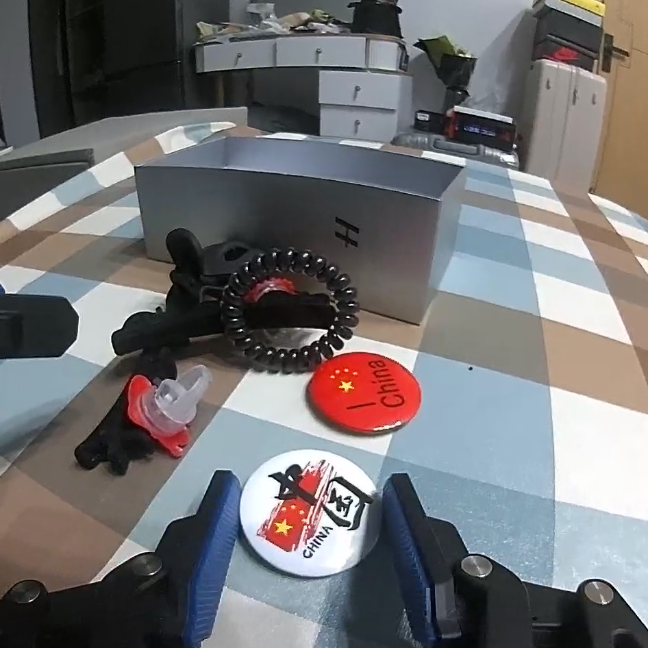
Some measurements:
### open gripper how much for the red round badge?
approx. 4.3 cm

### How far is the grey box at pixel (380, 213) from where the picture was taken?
approx. 17.4 cm

